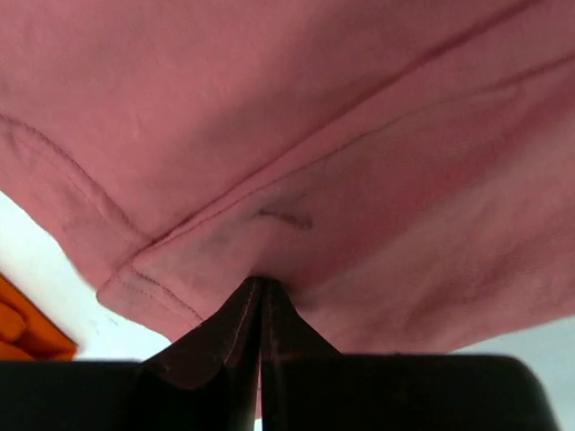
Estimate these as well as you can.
Input: Which lies at a shorter distance from the camera: the spot at <178, 267> or the spot at <212, 158>? Answer in a sentence.
Output: The spot at <212, 158> is closer.
Input: How do the spot at <165, 38> and the spot at <303, 309> compare, which is closer to the camera? Answer in a sentence.
Output: The spot at <165, 38> is closest.
Input: Is the spot at <528, 274> in excess of 6.2cm from the lens?
Output: yes
Input: The spot at <561, 344> is how far from the camera? Answer in a sentence.
Output: The spot at <561, 344> sits about 14.0cm away.
Input: How far from the spot at <178, 267> is the spot at <528, 274>? Tell me briefly.
Output: 10.9cm or so.
Input: Estimate depth: the spot at <529, 120>. Answer in a sentence.
Output: I'd say 10.2cm.
